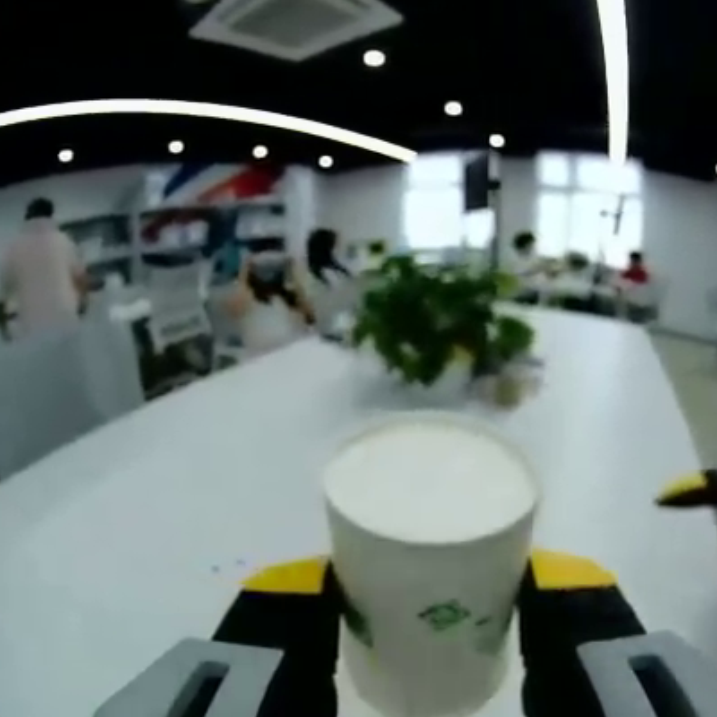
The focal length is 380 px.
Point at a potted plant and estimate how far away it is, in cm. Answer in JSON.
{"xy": [431, 319], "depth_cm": 66.9}
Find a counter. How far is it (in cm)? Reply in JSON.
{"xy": [160, 511], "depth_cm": 46.3}
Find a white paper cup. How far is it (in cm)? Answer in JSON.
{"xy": [431, 563], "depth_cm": 6.9}
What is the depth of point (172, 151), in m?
3.58
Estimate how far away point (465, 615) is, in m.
0.07
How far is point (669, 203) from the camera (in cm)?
389.1
